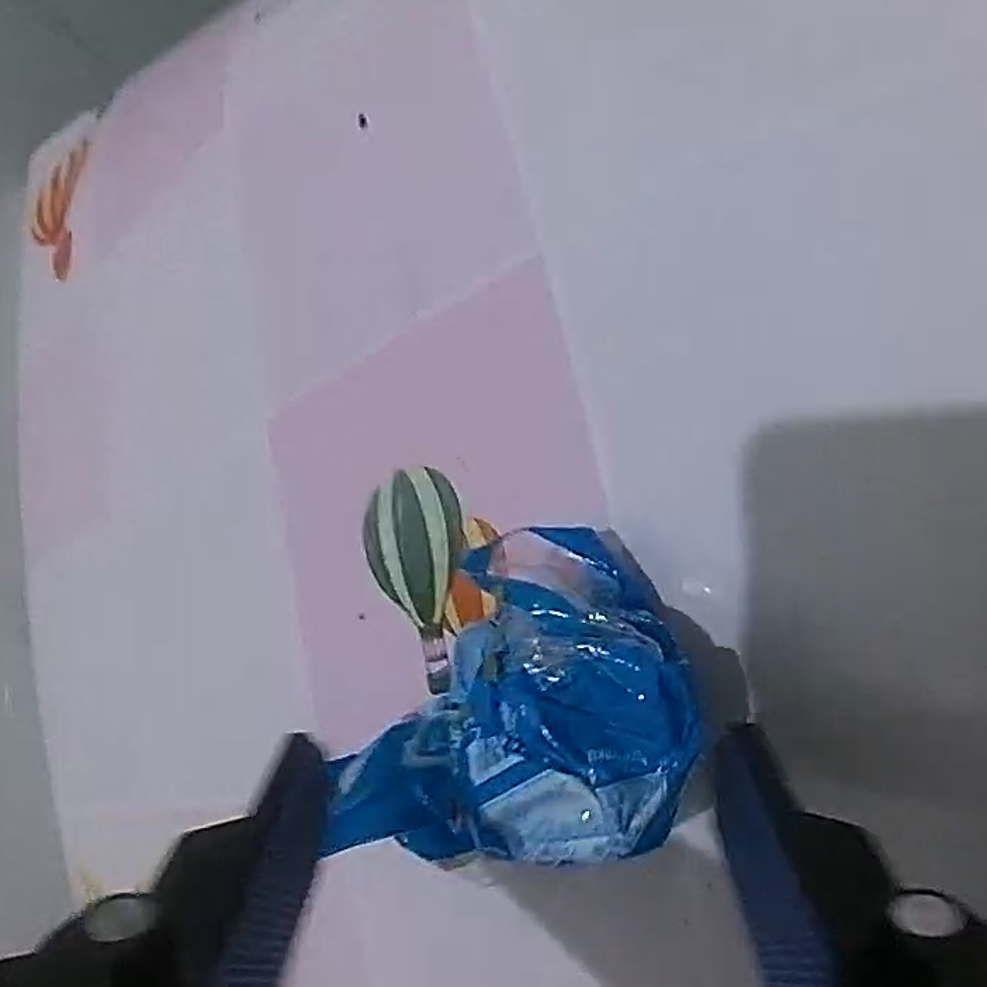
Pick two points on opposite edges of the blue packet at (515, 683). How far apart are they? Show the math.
True span ≈ 5.4 cm
Endpoints: (511, 860), (520, 532)
Apparent span = sqrt((520 - 511)^2 + (860 - 532)^2) = 328 px
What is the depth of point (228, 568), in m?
0.23
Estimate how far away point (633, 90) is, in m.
0.15
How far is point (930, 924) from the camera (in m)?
0.07
